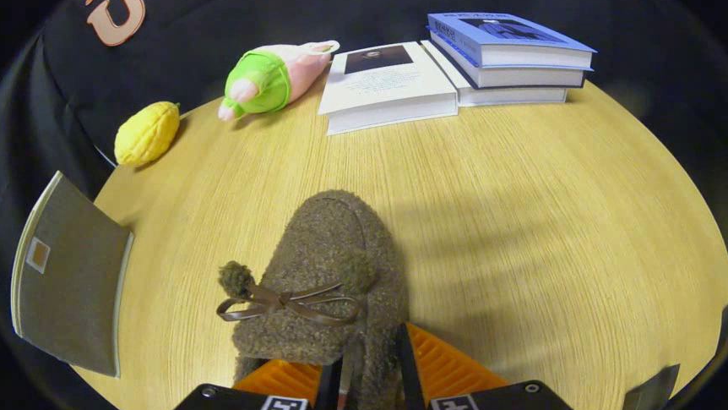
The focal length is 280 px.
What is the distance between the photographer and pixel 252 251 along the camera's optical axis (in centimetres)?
23.6

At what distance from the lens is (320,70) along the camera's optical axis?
0.406 m

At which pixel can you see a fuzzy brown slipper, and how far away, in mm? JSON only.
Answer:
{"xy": [329, 280], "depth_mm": 134}

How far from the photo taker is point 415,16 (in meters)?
0.480

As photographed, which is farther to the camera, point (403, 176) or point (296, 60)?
point (296, 60)

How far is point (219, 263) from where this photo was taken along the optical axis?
23.7cm

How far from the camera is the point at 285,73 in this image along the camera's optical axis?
1.147 feet

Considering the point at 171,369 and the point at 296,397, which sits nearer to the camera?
the point at 296,397

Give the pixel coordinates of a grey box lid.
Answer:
[73, 283]

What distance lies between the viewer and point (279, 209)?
26.2 cm

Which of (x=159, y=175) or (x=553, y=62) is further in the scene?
(x=159, y=175)

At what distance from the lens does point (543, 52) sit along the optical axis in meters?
0.208

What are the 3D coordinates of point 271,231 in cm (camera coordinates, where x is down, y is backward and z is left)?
(2.7, -24.6, 8.6)

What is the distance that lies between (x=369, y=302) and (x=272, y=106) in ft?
1.221

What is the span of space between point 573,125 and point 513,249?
0.213 meters

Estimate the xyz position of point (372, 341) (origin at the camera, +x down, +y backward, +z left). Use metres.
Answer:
(0.073, -0.114, -0.003)

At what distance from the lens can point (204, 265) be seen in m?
0.241

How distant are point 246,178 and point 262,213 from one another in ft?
0.261

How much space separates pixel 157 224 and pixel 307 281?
1.066 ft

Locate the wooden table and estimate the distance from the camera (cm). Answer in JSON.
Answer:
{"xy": [565, 237], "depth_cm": 16.7}
